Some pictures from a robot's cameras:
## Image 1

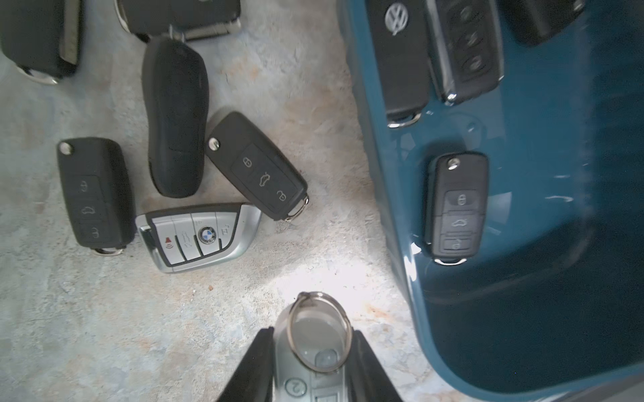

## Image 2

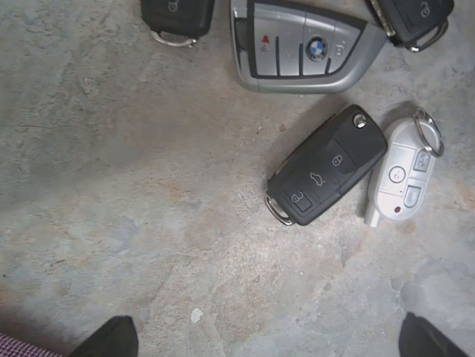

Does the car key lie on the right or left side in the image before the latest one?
Left.

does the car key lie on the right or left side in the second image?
Right.

